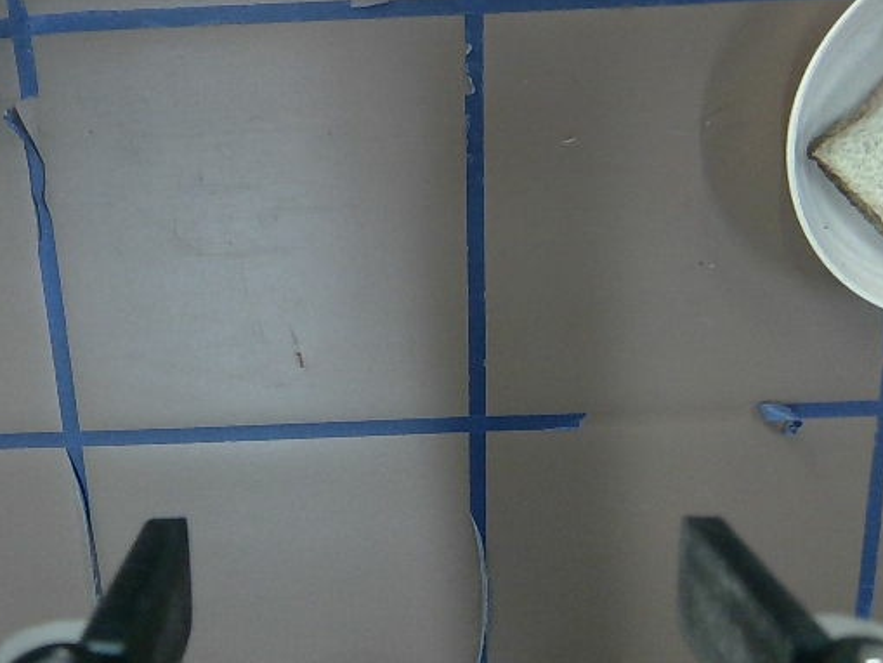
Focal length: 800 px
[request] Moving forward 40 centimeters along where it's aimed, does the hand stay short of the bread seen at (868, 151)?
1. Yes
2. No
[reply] 2.
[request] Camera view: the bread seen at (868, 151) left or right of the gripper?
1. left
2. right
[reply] 2.
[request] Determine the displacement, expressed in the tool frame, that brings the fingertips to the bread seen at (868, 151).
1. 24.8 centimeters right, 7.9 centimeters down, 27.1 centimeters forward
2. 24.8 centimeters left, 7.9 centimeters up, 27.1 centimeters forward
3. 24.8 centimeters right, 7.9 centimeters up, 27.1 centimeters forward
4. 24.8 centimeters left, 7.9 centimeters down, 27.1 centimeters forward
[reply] 3.
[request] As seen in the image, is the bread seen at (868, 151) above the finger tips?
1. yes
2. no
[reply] 1.
